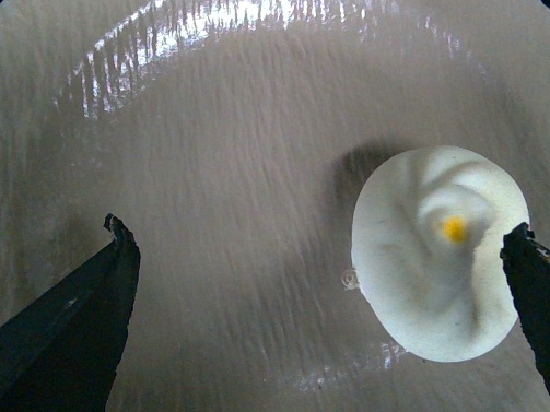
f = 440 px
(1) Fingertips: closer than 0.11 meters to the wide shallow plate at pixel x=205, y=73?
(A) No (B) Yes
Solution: (B)
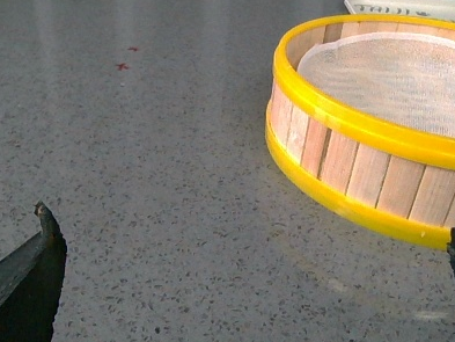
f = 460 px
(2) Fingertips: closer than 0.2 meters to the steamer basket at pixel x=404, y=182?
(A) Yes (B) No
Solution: (A)
